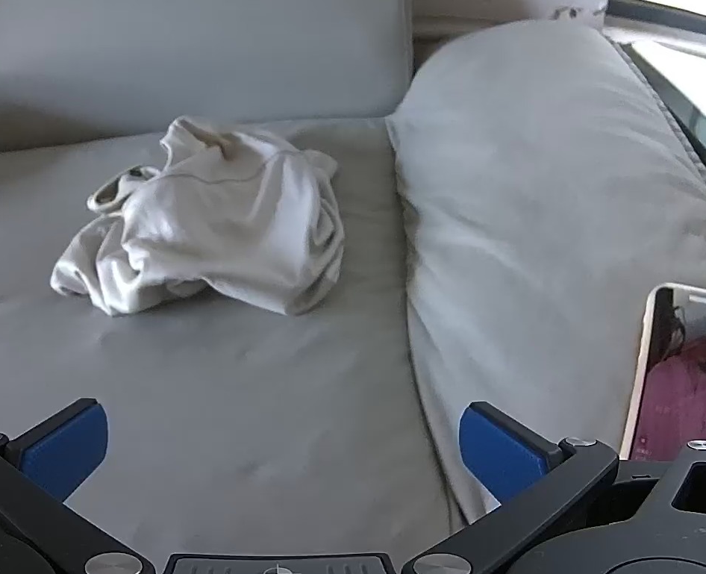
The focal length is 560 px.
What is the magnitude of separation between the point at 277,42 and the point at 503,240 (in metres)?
0.380

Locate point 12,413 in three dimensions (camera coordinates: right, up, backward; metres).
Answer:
(-0.227, -0.086, -0.318)

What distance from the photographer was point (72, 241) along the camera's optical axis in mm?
456

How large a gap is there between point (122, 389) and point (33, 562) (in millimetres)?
313

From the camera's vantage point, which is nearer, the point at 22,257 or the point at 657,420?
the point at 657,420

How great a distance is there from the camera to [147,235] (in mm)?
417

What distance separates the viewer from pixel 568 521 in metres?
0.075

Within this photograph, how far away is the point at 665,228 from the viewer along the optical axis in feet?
1.251

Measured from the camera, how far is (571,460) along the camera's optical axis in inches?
3.49

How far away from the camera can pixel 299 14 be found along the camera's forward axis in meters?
0.604

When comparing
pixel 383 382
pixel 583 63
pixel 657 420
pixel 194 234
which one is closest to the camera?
pixel 657 420

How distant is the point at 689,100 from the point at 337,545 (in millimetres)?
731

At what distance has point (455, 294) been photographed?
0.405 m

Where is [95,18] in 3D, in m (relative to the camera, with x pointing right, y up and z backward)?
(-0.313, 0.342, -0.590)

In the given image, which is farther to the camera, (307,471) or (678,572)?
(307,471)

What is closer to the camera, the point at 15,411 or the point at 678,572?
the point at 678,572

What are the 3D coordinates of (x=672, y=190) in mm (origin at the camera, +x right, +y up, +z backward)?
(271, 80, -412)

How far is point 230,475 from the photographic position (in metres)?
0.296

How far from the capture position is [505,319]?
372mm

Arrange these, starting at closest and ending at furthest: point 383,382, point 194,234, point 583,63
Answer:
point 383,382
point 194,234
point 583,63

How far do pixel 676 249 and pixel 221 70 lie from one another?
1.726ft

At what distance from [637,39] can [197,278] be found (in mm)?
798

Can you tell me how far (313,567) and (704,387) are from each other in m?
0.318
